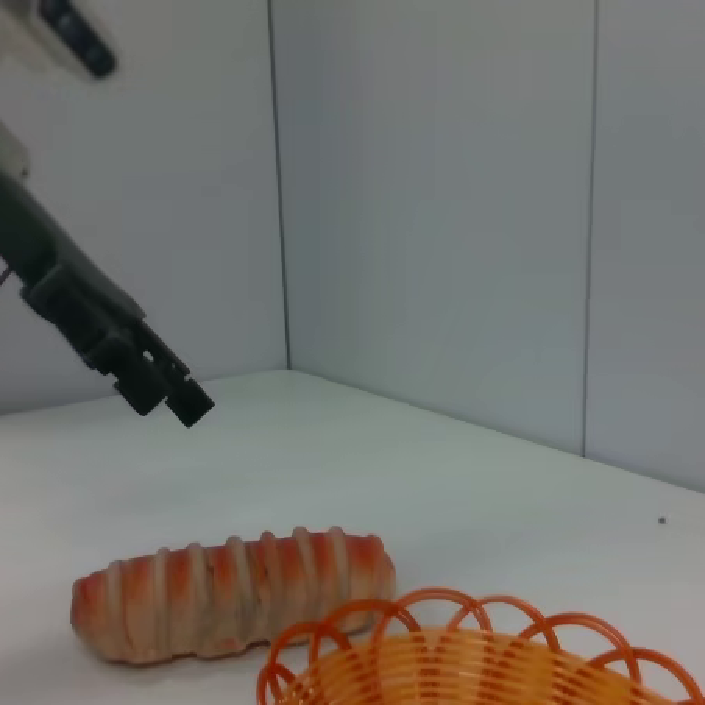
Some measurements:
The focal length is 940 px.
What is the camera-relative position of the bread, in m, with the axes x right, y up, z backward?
[-0.055, -0.095, -0.401]
